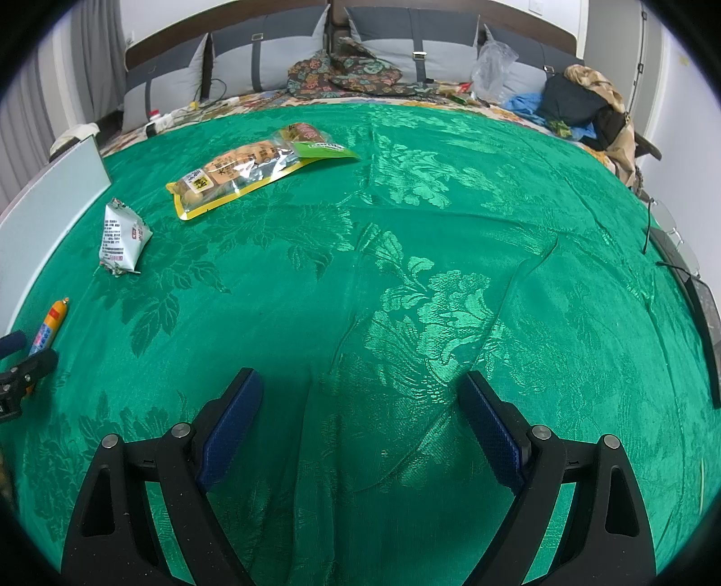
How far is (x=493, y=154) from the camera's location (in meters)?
0.275

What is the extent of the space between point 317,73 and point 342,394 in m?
1.116

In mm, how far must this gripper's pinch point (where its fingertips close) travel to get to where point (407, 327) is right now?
33

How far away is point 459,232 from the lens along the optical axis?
178 mm

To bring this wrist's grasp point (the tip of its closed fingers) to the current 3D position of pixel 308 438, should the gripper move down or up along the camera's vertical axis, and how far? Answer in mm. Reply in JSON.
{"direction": "down", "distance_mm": 21}

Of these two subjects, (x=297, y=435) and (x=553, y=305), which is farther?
(x=553, y=305)

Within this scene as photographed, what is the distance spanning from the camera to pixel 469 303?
0.468 ft

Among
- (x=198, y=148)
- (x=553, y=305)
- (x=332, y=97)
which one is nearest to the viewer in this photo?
(x=553, y=305)

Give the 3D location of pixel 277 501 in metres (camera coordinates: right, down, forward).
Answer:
(-0.032, 0.080, 0.085)

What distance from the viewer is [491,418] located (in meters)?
0.080

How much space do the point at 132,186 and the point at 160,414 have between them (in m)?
0.335

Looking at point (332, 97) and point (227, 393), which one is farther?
point (332, 97)

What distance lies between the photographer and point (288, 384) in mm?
117

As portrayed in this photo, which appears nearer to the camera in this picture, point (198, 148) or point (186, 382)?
point (186, 382)

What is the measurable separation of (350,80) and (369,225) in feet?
2.908

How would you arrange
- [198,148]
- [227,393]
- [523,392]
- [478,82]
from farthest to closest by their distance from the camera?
[478,82], [198,148], [523,392], [227,393]

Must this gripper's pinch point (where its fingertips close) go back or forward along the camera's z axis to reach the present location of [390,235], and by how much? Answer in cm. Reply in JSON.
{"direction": "forward", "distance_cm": 4.7}

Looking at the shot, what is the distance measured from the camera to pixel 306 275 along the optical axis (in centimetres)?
15.5

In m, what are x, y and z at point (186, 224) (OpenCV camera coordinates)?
(-0.141, -0.061, 0.193)

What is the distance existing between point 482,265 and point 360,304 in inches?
3.22

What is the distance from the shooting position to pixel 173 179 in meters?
0.255

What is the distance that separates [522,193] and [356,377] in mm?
233

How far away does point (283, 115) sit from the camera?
370 millimetres

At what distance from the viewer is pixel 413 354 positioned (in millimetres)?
126

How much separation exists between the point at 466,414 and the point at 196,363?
129mm

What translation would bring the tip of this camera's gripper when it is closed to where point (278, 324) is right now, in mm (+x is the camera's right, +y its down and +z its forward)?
(-41, -23, 7)

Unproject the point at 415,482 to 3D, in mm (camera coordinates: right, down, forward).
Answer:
(23, 73, 91)
